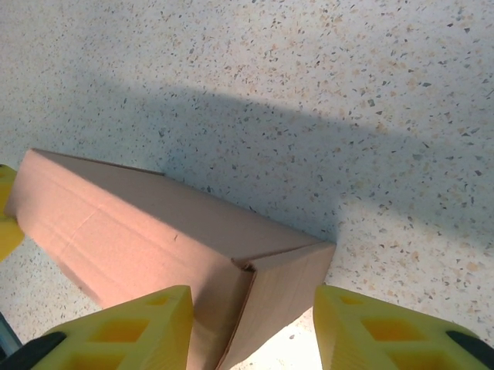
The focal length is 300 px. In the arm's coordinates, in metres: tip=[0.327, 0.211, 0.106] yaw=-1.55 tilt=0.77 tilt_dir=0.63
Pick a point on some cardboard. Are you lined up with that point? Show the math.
Cardboard: at (129, 233)
Where the gripper would land if lowered vertically: (252, 300)
Error right in the picture: about -0.051 m
Error up in the picture: about 0.021 m
Picture right, in the arm's axes = (cos(yaw), sin(yaw)) = (cos(-1.55), sin(-1.55)) = (0.021, -1.000)
Picture up, in the arm's axes = (-sin(yaw), cos(yaw)) = (1.000, 0.021)
Move = error right * picture right + error up * picture up = -0.051 * (0.021, -1.000) + 0.021 * (1.000, 0.021) = (0.020, 0.051) m
Target = tip + move = (0.327, 0.211) + (0.020, 0.051) = (0.347, 0.262) m
Length of the move = sqrt(0.020^2 + 0.051^2) = 0.055 m
Lined up (within 0.02 m)? 0.055 >= 0.02, so no
